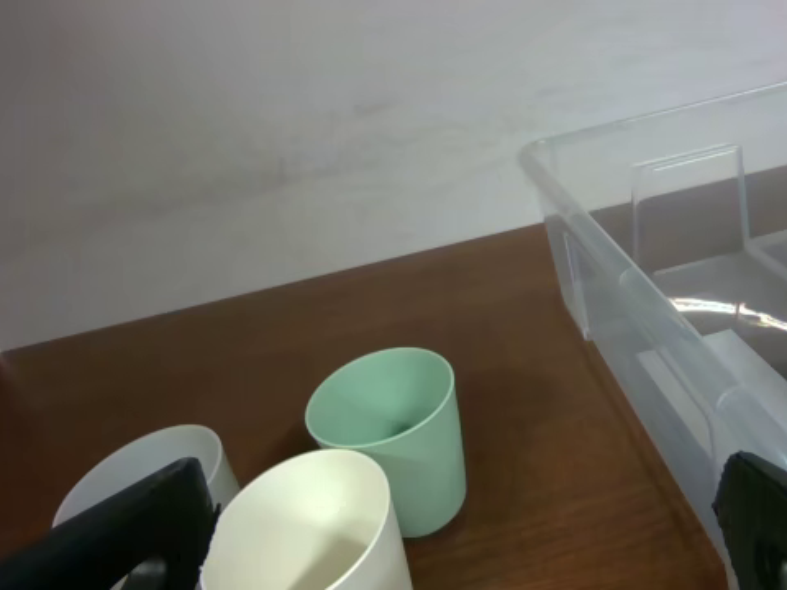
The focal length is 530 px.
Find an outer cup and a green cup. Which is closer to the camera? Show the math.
Outer cup: at (307, 535), depth ≈ 25.5 cm
Green cup: at (382, 403), depth ≈ 32.0 cm
Comparison: 25.5 < 32.0
Closer to the camera: outer cup
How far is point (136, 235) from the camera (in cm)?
59.2
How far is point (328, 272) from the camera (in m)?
0.637
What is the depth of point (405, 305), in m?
0.530
